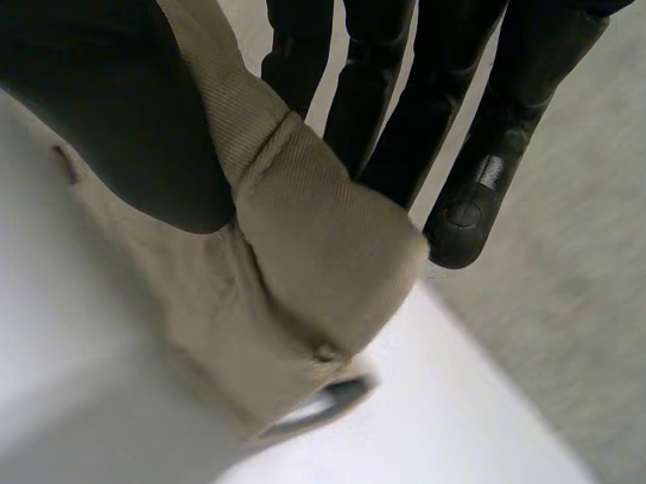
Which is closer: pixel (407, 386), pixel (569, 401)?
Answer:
Pixel (407, 386).
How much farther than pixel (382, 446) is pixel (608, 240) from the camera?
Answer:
24.2 cm.
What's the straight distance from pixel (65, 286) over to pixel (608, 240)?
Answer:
63.6 cm.
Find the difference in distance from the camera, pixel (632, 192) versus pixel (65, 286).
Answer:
31.6 cm.
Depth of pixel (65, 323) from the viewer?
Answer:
27.3 cm.
